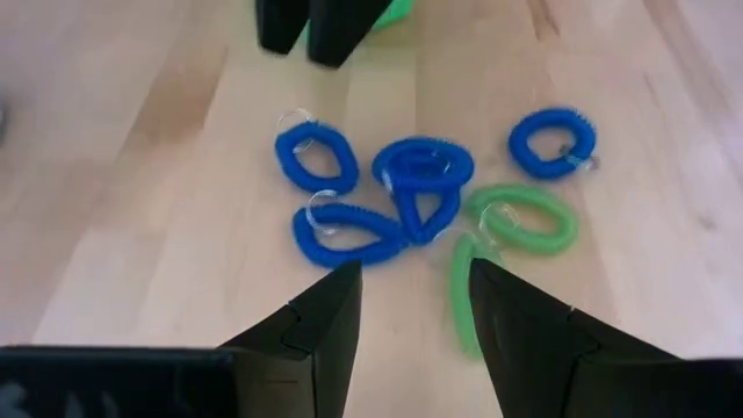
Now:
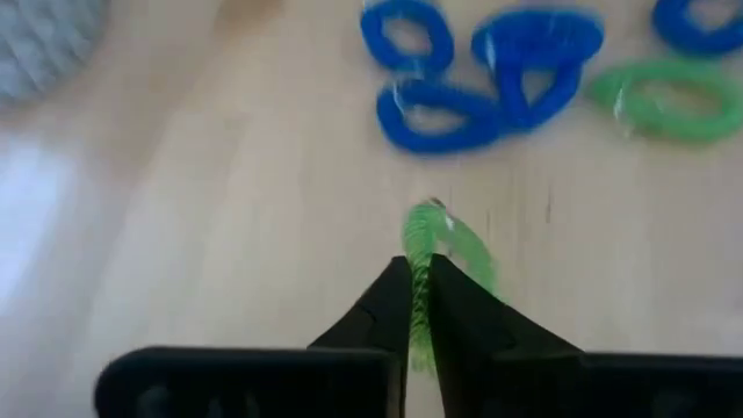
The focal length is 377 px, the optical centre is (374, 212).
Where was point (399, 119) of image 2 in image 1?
[313, 236]
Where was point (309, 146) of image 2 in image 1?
[228, 264]
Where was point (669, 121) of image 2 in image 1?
[526, 235]
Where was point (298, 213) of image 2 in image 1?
[218, 333]
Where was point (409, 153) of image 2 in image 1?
[322, 269]
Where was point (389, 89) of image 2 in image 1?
[303, 210]
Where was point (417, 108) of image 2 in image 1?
[328, 227]
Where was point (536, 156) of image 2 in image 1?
[430, 267]
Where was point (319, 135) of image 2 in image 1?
[238, 252]
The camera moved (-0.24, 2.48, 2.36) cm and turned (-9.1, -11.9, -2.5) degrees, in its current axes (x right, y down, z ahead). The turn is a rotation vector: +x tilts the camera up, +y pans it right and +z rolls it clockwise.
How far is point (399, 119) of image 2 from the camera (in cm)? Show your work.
In image 1: (313, 236)
Lens distortion: small
Without the rotation = (313, 236) rotated by (9.1, 11.9, 2.5) degrees = (392, 175)
Disparity in y = 175 − 119 = 56 px
Pixels from centre = 175 − 212 = -37 px
Depth = (focal length × move down − pixels from centre × move ahead) ÷ disparity = (377 × 2.48 − (-37) × 2.36) ÷ 56 = (934.96 − (-87.32)) ÷ 56 = 1022.28 ÷ 56 = 18.3 cm
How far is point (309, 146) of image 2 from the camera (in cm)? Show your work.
In image 1: (228, 264)
Lens distortion: small
Without the rotation = (228, 264) rotated by (9.1, 11.9, 2.5) degrees = (313, 198)
Disparity in y = 198 − 146 = 52 px
Pixels from centre = 198 − 212 = -14 px
Depth = (focal length × move down − pixels from centre × move ahead) ÷ disparity = (377 × 2.48 − (-14) × 2.36) ÷ 52 = (934.96 − (-33.04)) ÷ 52 = 968 ÷ 52 = 18.6 cm
